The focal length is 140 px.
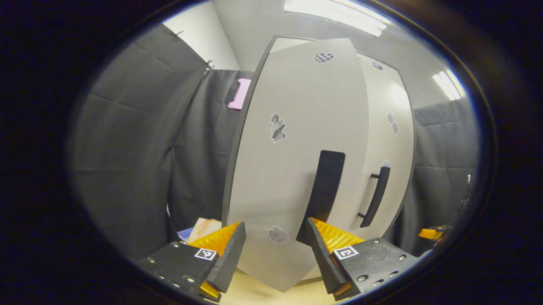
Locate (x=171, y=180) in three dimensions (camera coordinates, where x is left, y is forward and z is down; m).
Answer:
(0.808, 0.848, 0.246)

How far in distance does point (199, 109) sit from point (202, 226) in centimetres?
99.2

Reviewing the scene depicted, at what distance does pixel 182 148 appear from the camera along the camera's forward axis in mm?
898

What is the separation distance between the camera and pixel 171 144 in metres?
0.857

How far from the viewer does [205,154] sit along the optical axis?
937 millimetres

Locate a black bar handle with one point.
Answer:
[375, 195]

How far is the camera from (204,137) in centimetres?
95.1

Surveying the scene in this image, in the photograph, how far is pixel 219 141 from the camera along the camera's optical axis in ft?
3.198

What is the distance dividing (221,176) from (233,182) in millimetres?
688

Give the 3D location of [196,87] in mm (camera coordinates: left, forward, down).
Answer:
(701, 965, -686)

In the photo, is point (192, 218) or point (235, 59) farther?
point (235, 59)

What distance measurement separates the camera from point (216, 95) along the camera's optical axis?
39.36 inches

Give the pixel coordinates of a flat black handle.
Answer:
(324, 190)

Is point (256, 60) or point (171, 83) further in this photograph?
point (256, 60)

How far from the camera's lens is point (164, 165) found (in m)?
0.791

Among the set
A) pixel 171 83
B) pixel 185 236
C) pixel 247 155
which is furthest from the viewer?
pixel 171 83

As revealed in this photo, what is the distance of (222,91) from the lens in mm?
1014

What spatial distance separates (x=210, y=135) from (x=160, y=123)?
42.5 cm

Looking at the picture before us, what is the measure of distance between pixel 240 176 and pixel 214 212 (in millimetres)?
825
